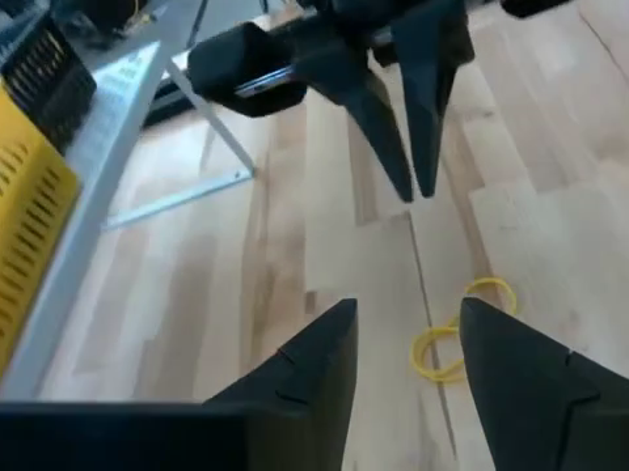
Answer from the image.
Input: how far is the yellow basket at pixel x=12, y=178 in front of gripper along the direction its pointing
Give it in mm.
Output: 89
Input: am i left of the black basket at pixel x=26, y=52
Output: No.
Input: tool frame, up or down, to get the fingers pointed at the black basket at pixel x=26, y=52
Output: up
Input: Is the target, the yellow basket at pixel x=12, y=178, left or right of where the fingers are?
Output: left
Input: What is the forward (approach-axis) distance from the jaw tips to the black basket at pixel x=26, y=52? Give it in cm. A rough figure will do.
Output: 17
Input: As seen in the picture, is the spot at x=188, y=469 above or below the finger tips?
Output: Below.
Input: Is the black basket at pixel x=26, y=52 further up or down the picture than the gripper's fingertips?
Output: Up.
